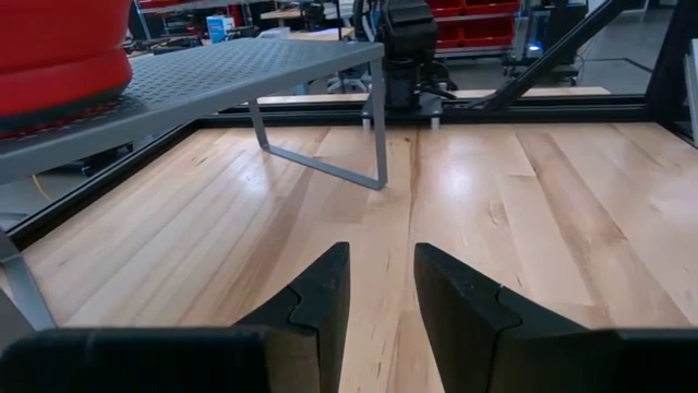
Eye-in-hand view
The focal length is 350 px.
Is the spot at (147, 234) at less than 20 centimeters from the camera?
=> no
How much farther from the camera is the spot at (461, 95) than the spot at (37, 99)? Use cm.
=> 49
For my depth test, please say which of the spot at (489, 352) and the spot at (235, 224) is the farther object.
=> spot at (235, 224)
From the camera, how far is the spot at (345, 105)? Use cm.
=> 61
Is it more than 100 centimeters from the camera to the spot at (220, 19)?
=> yes
